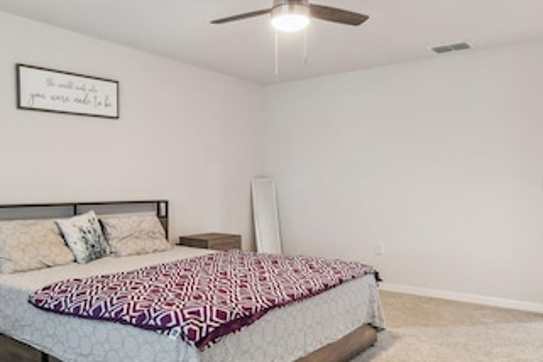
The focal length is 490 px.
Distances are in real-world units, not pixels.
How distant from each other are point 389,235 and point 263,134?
6.72 feet

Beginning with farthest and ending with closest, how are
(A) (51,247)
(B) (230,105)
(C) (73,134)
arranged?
1. (B) (230,105)
2. (C) (73,134)
3. (A) (51,247)

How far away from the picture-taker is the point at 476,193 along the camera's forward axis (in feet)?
17.1

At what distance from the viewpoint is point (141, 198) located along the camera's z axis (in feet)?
15.6

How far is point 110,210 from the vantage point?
14.6ft

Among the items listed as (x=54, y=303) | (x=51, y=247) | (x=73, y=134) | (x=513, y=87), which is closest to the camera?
(x=54, y=303)

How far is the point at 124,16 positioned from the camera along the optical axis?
3.74 m

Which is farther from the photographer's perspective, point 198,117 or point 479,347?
point 198,117

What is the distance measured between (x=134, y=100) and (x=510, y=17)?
10.7ft

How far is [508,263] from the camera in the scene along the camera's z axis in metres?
5.05

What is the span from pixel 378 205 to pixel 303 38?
2.15 m

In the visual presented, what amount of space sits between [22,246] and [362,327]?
2.43 meters

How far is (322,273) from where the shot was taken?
3.27 m

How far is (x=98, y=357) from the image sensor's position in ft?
7.41

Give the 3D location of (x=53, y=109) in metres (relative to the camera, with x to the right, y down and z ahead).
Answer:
(-1.82, -0.60, 3.88)

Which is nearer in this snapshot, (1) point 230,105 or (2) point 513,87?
(2) point 513,87

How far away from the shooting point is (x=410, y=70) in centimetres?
551

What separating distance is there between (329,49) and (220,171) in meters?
1.84

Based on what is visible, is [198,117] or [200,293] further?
[198,117]

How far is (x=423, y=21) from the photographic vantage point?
13.7ft

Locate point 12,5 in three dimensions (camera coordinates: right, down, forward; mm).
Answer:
(-1923, -1300, 3430)

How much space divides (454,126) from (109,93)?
135 inches

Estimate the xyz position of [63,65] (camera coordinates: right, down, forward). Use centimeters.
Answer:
(-178, -99, 399)
